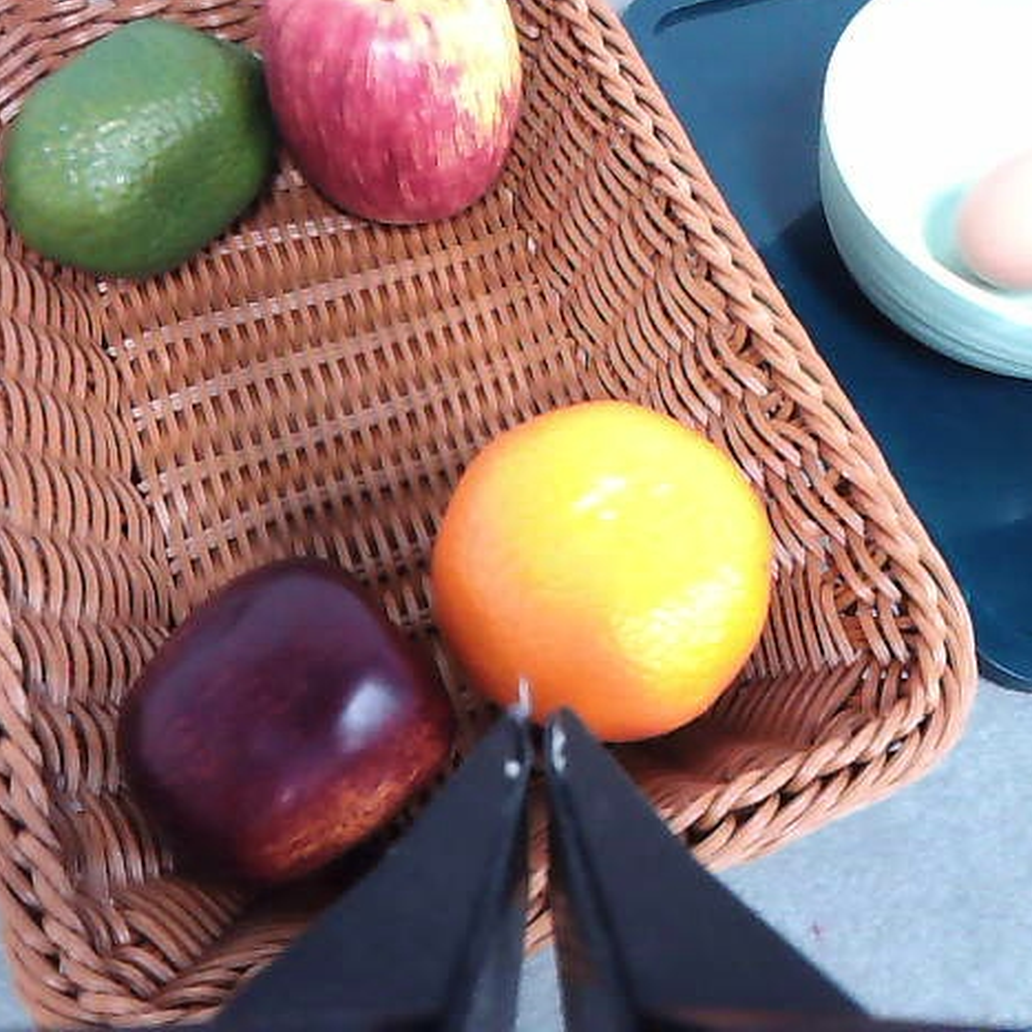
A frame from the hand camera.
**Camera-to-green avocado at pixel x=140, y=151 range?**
Roughly 25.8 centimetres

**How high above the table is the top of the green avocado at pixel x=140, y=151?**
Roughly 6.8 centimetres

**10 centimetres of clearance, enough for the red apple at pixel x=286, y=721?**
Yes

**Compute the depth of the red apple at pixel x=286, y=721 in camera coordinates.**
Roughly 19.0 centimetres

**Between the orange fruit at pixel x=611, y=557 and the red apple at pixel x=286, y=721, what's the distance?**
Roughly 7.1 centimetres

